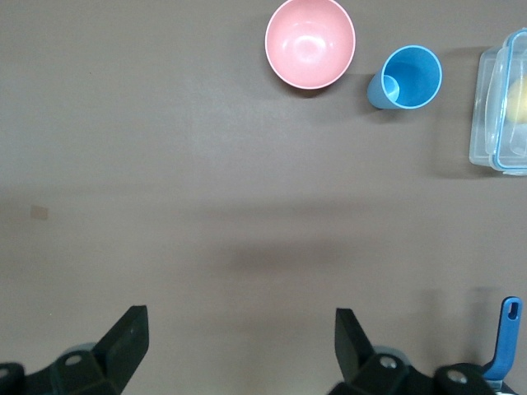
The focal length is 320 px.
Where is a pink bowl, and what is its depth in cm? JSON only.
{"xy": [310, 34], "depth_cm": 50.9}
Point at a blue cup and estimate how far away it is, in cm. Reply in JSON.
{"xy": [407, 82], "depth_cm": 50.6}
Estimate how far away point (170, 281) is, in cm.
58.2
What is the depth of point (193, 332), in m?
0.597
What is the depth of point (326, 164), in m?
0.554
